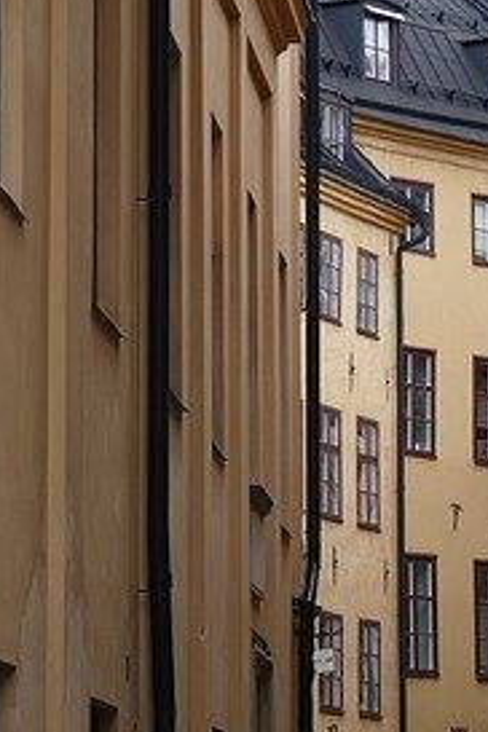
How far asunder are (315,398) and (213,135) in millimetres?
5425

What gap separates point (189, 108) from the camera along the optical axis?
21837mm

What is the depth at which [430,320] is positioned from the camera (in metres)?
64.9

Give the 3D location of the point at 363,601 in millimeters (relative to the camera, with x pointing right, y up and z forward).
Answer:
(1990, -3931, 61445)

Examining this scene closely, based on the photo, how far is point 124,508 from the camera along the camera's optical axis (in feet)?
58.8

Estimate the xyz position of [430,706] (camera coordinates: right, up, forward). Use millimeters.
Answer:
(3196, -5836, 63256)

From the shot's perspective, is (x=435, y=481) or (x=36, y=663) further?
(x=435, y=481)

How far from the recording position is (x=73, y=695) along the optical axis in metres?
15.5

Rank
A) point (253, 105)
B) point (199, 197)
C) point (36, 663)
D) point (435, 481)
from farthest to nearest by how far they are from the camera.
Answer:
point (435, 481), point (253, 105), point (199, 197), point (36, 663)

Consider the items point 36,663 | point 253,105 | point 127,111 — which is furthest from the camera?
point 253,105

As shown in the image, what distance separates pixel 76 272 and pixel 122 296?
7.94ft

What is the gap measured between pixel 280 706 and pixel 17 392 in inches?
555

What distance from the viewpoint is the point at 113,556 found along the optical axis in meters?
17.5

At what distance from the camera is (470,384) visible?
65.5 metres

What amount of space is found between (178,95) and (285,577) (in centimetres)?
830

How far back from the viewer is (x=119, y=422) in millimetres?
17836

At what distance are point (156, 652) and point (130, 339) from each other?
5.37 feet

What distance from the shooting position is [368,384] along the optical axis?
2454 inches

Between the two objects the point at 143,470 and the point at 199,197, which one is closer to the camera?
the point at 143,470

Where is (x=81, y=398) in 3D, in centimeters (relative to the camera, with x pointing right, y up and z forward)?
(-71, -14, 1613)

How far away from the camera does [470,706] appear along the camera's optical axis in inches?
2521

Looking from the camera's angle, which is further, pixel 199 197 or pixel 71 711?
pixel 199 197

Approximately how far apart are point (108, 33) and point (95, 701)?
3.40 m
